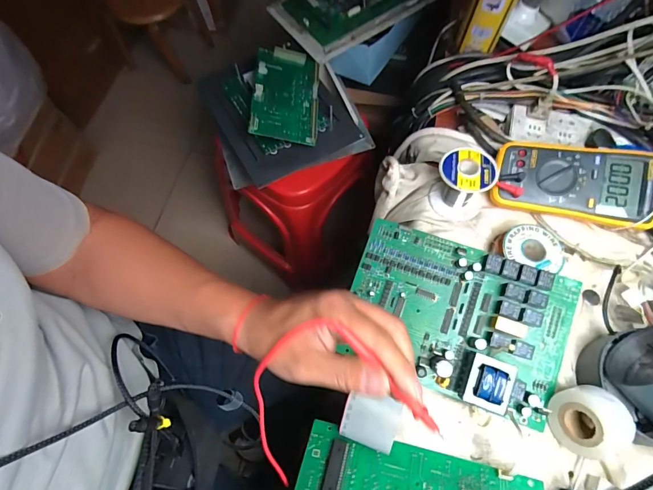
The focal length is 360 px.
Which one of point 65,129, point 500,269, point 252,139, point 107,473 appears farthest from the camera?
point 65,129

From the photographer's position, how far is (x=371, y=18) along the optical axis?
731mm

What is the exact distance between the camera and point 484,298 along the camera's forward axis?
389 millimetres

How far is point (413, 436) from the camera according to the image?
356mm

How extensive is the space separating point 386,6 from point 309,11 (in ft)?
0.509

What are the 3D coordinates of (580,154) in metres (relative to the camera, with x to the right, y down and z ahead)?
(0.301, -0.108, 0.426)

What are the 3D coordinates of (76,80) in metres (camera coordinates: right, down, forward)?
(-0.845, -0.556, 1.214)

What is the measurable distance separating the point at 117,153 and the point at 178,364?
3.712 ft

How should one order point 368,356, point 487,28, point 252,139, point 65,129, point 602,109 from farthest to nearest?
1. point 65,129
2. point 252,139
3. point 487,28
4. point 602,109
5. point 368,356

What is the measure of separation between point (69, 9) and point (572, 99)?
1.415m

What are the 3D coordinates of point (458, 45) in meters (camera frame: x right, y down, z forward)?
(0.221, -0.335, 0.601)

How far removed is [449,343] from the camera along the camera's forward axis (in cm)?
38.5

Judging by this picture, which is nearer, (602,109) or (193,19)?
(602,109)

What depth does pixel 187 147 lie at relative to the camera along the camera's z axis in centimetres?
128.5

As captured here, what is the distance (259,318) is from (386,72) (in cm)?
76.9

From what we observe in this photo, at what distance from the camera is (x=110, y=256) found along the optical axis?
0.328 m

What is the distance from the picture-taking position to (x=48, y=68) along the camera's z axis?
1.161 metres

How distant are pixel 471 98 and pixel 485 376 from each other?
1.299 ft

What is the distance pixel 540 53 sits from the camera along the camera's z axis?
1.615 ft

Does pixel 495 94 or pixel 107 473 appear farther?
pixel 495 94

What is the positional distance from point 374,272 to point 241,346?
0.579ft

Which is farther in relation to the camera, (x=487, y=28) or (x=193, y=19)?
(x=193, y=19)

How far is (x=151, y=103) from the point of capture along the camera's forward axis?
4.255ft
